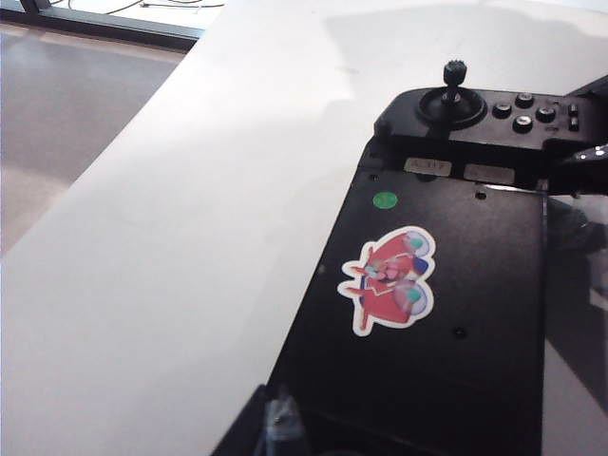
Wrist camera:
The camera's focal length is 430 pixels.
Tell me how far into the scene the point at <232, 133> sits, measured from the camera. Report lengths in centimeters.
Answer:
25.4
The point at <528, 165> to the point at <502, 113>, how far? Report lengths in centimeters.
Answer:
2.7
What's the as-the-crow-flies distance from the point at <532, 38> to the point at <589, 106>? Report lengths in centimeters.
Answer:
17.4
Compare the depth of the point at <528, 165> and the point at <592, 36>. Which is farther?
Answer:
point at <592, 36>
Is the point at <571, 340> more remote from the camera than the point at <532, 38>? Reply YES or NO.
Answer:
NO
